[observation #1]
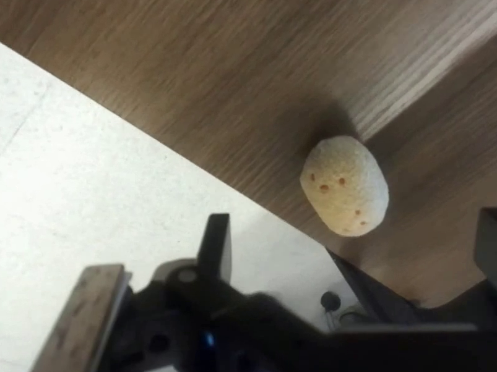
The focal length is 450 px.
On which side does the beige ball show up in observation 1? right
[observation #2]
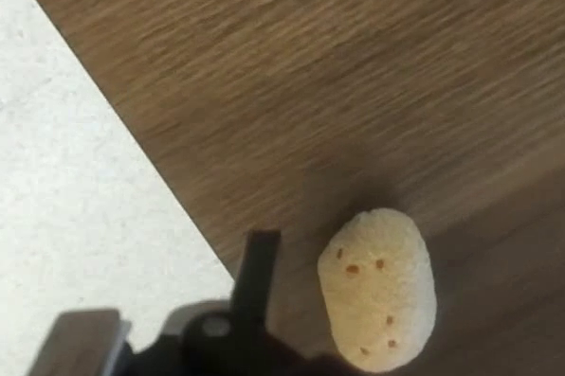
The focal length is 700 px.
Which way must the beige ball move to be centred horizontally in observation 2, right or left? left
